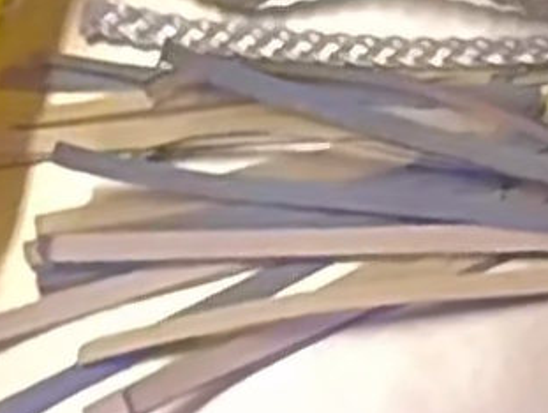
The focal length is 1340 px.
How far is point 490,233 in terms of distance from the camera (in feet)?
1.350

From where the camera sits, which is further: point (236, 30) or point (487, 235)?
point (236, 30)

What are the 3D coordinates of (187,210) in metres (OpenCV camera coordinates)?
(-0.027, 0.001, 0.433)

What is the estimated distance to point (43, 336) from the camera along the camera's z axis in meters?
0.429

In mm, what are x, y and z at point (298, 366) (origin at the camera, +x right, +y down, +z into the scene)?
(8, 48, 412)

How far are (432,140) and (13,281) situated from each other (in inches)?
5.49

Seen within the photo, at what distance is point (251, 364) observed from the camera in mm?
412

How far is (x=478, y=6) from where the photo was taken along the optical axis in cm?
43.8

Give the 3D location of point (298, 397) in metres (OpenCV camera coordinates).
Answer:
(0.008, 0.057, 0.408)

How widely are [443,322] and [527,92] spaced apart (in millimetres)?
79

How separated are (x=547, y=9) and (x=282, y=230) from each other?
11.2 cm

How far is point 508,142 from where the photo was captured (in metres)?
0.417

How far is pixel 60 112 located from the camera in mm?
455

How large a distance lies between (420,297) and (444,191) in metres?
0.034

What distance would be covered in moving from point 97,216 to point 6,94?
58 millimetres

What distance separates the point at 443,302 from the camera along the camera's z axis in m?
0.409

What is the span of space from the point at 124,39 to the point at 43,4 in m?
0.034

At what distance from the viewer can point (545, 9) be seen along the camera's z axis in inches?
16.96

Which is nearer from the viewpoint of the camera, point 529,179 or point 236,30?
point 529,179

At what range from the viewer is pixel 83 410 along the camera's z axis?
41.7 centimetres
